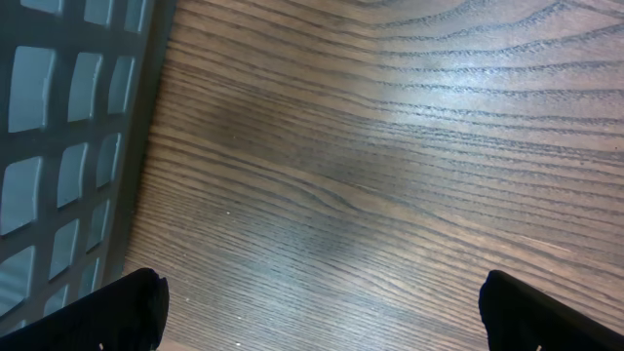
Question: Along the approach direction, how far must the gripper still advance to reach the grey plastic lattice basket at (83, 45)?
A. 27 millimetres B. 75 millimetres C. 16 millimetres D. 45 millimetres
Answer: D.

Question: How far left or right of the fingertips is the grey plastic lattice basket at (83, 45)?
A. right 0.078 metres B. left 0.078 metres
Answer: B.

